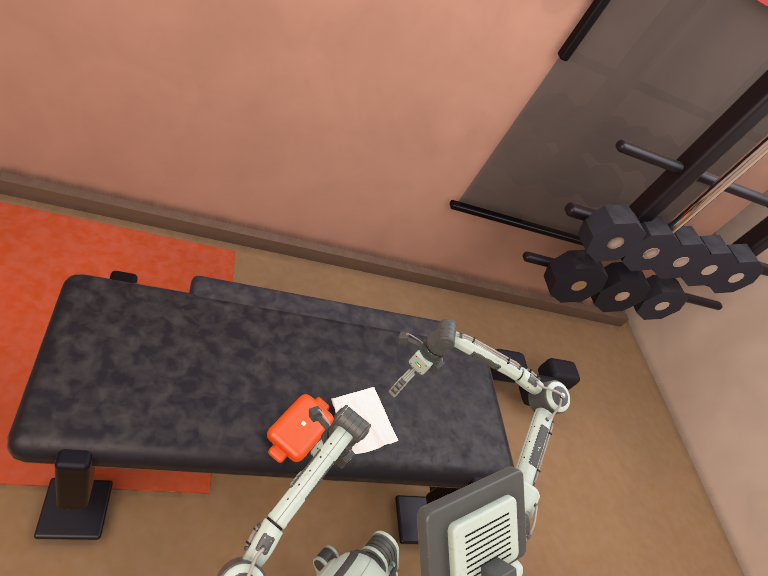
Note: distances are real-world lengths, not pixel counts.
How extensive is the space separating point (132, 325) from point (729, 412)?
2.950m

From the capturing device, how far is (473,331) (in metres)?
2.937

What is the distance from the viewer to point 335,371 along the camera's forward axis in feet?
5.857

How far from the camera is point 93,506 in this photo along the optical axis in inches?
66.20

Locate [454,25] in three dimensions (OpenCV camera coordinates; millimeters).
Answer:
(256, -955, 1956)

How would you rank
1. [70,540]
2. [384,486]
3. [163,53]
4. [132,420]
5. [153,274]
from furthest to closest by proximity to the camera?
[153,274] > [384,486] > [163,53] > [70,540] > [132,420]

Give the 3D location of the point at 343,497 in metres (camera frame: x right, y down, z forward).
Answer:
(-0.156, 0.805, 2.067)

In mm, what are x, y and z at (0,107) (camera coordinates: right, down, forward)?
(-1455, -685, 2040)

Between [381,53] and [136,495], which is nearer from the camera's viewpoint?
[136,495]

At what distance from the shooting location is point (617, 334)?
347.7 centimetres

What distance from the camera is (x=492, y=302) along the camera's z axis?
3.156 meters

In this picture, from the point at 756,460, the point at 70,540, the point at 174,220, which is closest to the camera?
the point at 70,540

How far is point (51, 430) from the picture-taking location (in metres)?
1.333

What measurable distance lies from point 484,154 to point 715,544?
2267 mm

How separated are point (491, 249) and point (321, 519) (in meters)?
1.643

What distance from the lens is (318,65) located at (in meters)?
2.026

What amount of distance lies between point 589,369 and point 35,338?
9.039ft

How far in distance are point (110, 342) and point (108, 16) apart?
3.692ft

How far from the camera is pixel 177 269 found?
2385 mm

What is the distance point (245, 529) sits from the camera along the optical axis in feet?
6.087

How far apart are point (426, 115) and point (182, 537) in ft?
5.948

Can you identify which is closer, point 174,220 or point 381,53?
point 381,53

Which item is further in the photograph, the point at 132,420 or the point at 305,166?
the point at 305,166
